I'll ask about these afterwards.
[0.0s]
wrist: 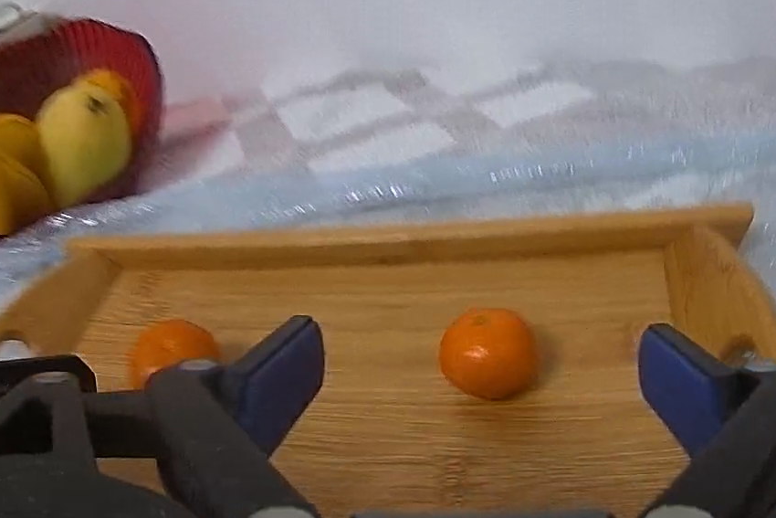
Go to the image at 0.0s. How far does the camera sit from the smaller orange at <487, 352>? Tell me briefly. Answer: I'd estimate 9.4 in.
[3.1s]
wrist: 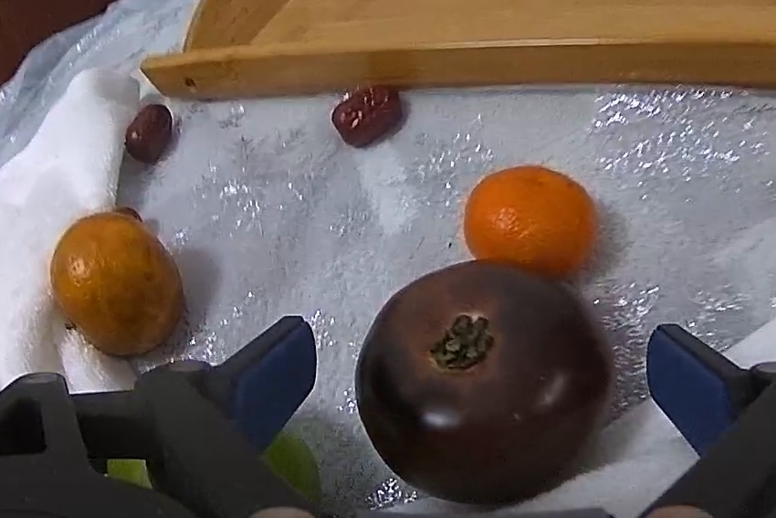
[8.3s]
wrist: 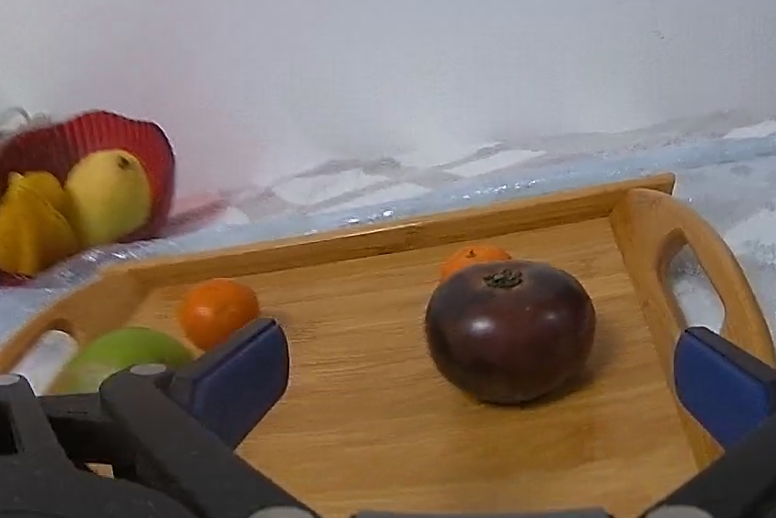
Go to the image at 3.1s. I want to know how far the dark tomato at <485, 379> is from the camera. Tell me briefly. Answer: Depth: 5.1 in.
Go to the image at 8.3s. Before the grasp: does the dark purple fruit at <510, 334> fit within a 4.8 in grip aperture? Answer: yes
